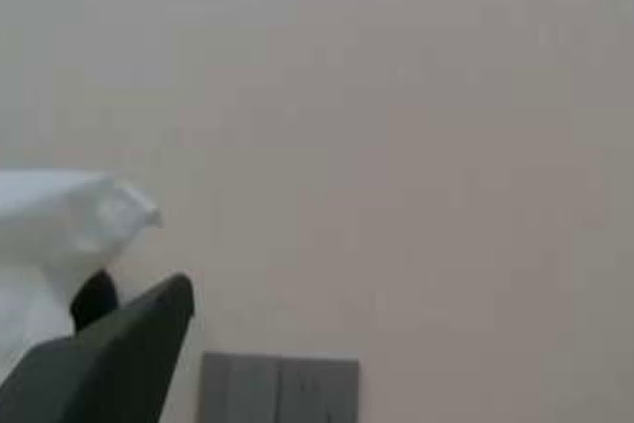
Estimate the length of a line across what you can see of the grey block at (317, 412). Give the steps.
Actual span ≈ 8.3 cm
Edge pixels: (278, 411), (358, 415)
Apparent span = √((358 − 278)² + (415 − 411)²) = 80 px
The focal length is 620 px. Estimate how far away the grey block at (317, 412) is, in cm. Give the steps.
Depth = focal length × actual span / apparent span = 620 × 8.3 / 80 = 64.3 cm
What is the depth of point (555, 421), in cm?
65.1
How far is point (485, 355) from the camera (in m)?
0.668
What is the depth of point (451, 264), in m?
0.691
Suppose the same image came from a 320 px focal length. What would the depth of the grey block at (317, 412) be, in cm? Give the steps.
Depth = focal length × actual span / apparent span = 320 × 8.3 / 80 = 33.2 cm
